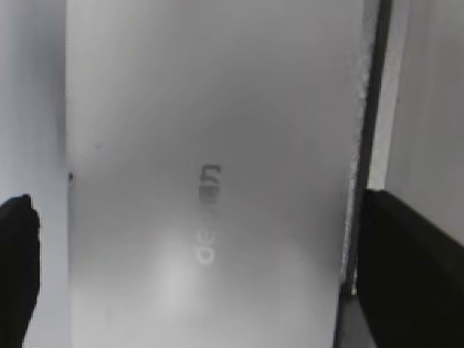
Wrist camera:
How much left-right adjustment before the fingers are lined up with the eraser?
right 0.4 cm
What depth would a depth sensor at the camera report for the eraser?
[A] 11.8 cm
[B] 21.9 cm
A
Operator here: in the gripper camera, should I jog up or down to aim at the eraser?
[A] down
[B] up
B
